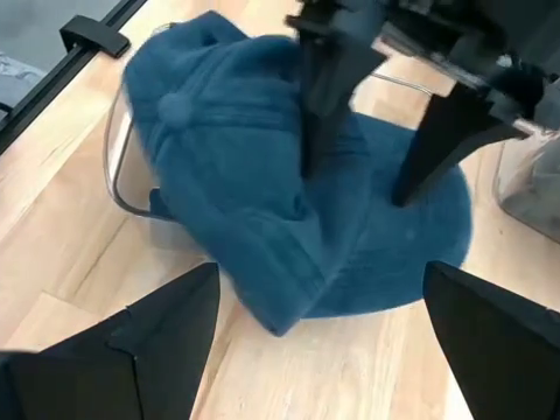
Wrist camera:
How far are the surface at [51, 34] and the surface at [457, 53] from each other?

Around 1489 mm.

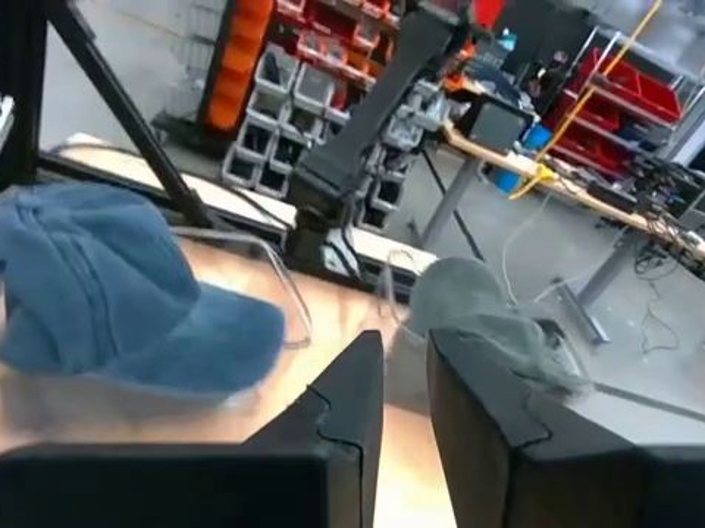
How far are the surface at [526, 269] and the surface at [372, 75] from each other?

Around 1886 mm.

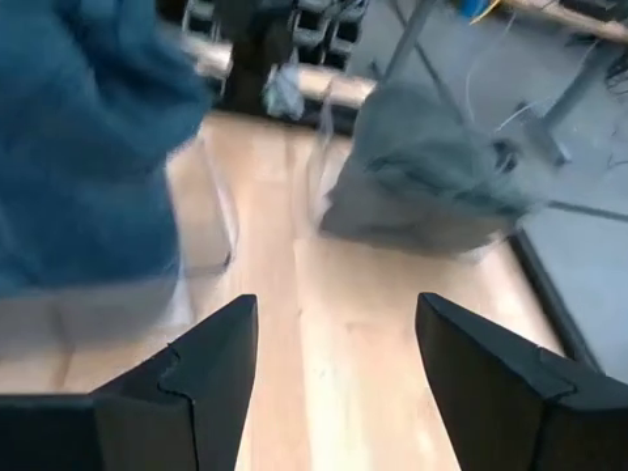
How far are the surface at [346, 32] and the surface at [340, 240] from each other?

Around 1899 mm.

